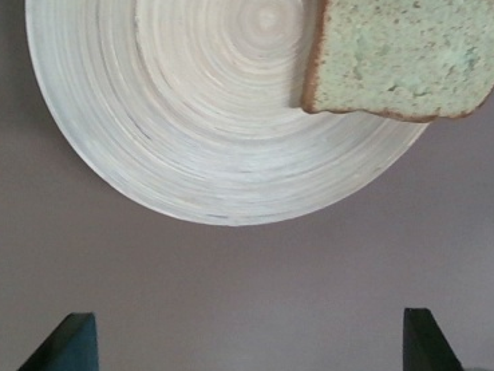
Q: Toward which side edge of the image should the bread be moved to line up with the gripper? Format: JSON
A: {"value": "left"}
Q: Would a 10 cm forward shift leave the gripper's fingertips beyond the bread? Format: JSON
A: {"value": false}
